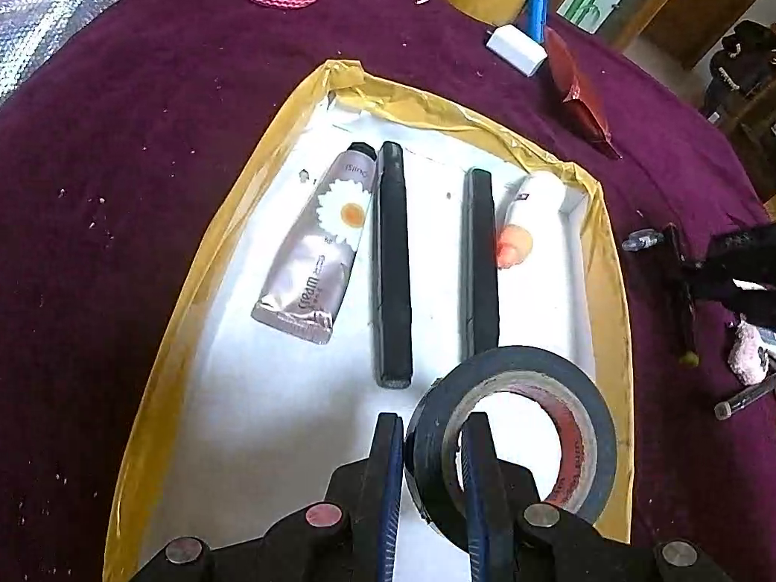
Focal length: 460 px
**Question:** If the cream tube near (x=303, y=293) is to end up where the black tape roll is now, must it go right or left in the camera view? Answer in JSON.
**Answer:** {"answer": "right"}

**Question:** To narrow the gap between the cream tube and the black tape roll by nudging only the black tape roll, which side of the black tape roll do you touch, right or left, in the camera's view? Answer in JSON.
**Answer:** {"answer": "right"}

